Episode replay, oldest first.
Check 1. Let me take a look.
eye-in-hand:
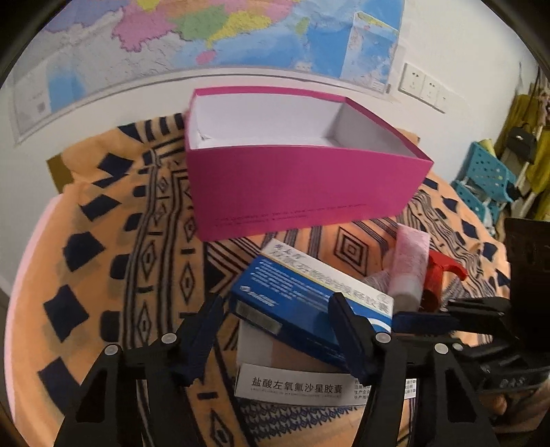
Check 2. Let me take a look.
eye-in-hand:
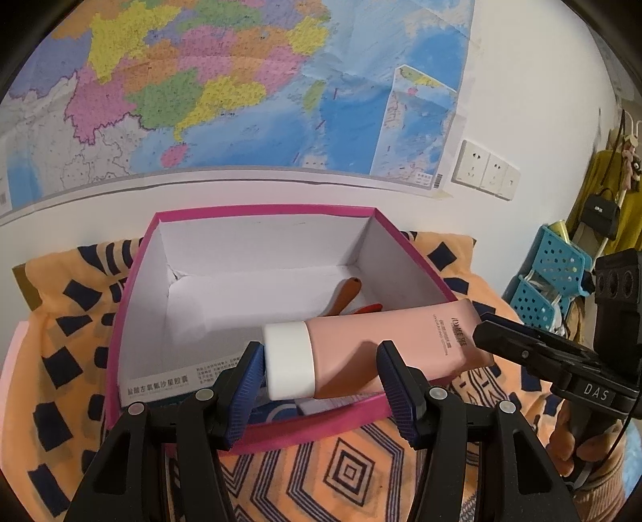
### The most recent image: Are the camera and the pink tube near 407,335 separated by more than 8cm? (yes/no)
yes

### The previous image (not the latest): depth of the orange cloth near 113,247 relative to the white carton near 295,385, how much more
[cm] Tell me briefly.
By about 10.4cm.

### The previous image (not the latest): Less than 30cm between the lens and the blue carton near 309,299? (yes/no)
yes

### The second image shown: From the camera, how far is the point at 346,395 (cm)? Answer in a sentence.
The camera is 12.0cm from the point at 346,395.

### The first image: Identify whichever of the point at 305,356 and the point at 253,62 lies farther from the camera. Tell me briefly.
Farther: the point at 253,62

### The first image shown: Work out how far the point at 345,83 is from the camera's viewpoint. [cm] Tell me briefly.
About 34.7cm.

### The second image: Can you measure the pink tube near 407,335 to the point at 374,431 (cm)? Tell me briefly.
Around 13.7cm.

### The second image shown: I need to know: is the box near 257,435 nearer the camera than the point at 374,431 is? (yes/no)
yes

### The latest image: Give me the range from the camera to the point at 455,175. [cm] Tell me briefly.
Roughly 37.9cm.

